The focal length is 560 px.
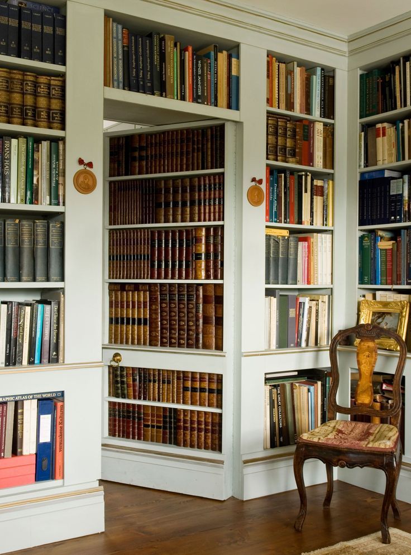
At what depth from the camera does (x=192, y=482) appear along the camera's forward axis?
3.38 m

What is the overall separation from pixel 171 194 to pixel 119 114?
57 centimetres

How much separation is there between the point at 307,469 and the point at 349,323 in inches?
38.9

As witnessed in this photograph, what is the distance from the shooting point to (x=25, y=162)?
9.12 ft

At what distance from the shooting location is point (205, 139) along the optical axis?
3.44 meters

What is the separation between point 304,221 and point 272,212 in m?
0.25

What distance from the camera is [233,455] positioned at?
3412 mm

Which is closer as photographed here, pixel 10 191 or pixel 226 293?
pixel 10 191

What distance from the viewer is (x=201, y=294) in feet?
11.3

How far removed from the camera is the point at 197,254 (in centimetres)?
344

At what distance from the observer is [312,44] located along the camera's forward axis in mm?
3598

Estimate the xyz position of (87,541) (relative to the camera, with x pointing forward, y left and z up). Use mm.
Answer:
(2760, 577, -1292)

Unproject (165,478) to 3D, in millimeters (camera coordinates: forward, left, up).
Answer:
(3436, 246, -1225)

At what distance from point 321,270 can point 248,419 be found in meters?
1.09

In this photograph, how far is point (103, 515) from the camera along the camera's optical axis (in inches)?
113

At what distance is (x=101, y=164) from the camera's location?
293cm

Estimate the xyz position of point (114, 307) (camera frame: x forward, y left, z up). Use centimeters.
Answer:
(362, 58, -19)

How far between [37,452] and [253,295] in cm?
148

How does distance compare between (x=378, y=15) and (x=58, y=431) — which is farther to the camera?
(x=378, y=15)

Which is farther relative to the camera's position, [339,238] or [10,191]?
[339,238]

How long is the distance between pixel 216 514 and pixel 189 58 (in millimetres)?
2572
